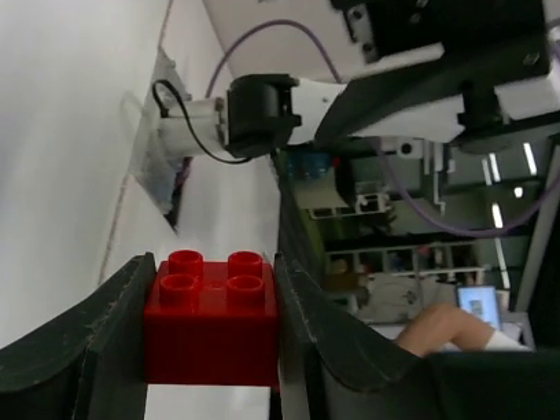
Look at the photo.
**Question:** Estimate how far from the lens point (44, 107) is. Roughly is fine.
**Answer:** 43 cm or so.

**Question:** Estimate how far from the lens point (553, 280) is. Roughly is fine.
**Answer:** 429 cm or so.

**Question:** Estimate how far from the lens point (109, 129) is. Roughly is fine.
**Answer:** 53 cm or so.

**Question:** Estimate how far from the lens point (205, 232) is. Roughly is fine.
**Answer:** 78 cm or so.

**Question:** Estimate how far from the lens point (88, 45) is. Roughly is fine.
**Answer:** 51 cm or so.

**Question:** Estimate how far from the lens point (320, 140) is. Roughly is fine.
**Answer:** 26 cm or so.

